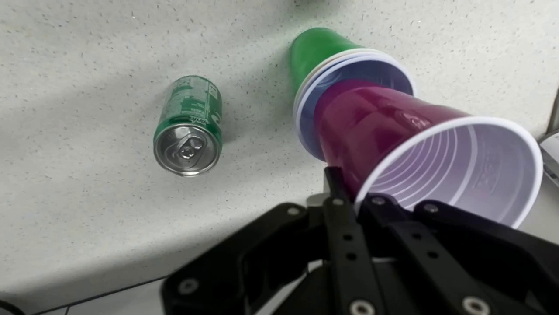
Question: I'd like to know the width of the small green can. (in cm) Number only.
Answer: 5.1

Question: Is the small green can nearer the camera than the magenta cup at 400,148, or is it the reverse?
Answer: magenta cup

